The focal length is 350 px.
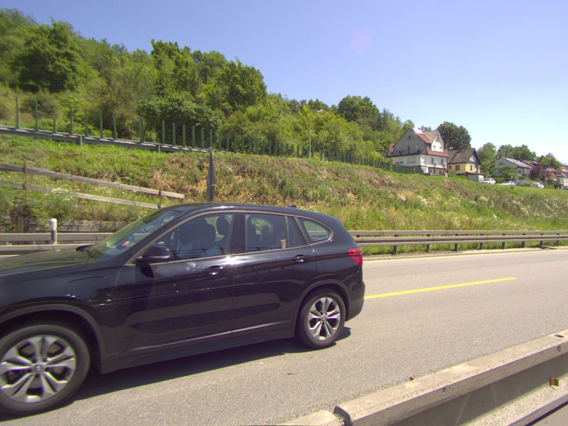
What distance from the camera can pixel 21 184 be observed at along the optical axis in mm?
9244

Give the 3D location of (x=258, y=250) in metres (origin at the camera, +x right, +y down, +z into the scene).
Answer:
(-0.25, 0.35, 3.46)

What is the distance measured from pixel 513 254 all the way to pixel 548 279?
20.7ft

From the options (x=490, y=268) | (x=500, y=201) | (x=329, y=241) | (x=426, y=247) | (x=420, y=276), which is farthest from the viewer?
(x=500, y=201)

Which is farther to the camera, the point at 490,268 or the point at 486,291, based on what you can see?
the point at 490,268

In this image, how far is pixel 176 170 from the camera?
1679cm

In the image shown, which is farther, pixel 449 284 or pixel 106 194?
pixel 106 194

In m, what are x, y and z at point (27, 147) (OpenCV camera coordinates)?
(-10.30, -2.51, 13.94)

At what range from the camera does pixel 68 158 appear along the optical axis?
14.4 metres

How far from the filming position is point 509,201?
4138cm

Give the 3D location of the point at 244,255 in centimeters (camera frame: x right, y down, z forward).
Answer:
(-39, 41, 347)

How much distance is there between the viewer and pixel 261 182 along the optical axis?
19050mm

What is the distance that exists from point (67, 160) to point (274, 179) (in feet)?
33.3

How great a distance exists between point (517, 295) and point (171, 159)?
15.1m

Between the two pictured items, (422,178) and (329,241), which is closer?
(329,241)

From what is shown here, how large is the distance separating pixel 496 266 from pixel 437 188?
87.5 ft

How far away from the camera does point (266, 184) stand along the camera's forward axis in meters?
19.3

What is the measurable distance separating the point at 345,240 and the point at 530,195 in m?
57.8

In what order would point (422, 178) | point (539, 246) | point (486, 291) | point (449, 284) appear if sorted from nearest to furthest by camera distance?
point (486, 291) < point (449, 284) < point (539, 246) < point (422, 178)

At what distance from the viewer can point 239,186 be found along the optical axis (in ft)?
60.1

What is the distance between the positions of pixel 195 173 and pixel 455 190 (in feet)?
100

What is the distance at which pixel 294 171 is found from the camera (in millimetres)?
22181

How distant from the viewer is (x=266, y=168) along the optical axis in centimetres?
2011
